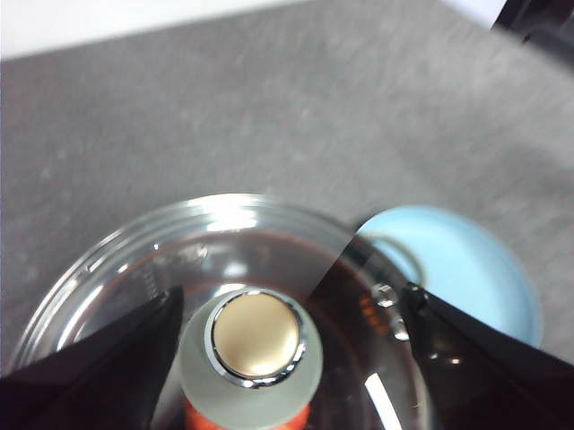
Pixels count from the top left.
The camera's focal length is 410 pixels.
How far are the pincers' tips from the lid at column 216, row 245?
Options: 27 cm | 17 cm

17 cm

